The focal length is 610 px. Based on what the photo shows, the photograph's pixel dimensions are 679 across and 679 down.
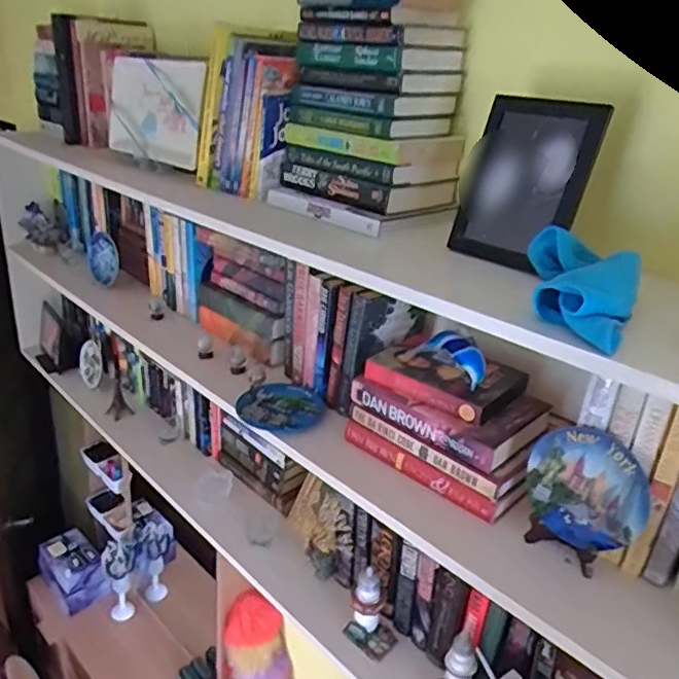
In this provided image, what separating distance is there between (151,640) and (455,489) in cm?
137.6

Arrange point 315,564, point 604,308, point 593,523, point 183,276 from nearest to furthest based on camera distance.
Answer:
1. point 604,308
2. point 593,523
3. point 315,564
4. point 183,276

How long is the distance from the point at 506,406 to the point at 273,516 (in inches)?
21.26

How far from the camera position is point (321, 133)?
90.4 centimetres

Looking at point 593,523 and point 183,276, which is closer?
point 593,523

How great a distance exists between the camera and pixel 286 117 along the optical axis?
3.069ft

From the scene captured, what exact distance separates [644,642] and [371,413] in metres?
0.42

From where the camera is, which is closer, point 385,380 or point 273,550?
point 385,380

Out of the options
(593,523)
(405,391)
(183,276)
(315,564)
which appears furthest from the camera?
(183,276)

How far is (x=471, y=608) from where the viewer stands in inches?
33.03

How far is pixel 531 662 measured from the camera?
822 millimetres

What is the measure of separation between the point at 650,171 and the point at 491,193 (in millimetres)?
185

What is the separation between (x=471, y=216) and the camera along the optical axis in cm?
77.1

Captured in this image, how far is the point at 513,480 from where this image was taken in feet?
2.54

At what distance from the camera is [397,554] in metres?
0.93

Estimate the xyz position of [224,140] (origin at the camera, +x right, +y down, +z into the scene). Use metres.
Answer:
(-0.188, -0.326, 0.994)

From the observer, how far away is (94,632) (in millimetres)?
1775

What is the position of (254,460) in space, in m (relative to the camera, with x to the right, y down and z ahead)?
(-0.168, 0.240, 1.202)

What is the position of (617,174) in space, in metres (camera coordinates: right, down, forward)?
(0.342, -0.203, 0.745)

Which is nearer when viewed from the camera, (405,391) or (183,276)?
(405,391)

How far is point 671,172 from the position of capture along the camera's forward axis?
70.5 centimetres

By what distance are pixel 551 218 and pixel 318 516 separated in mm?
610

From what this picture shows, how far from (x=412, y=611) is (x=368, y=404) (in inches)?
13.81
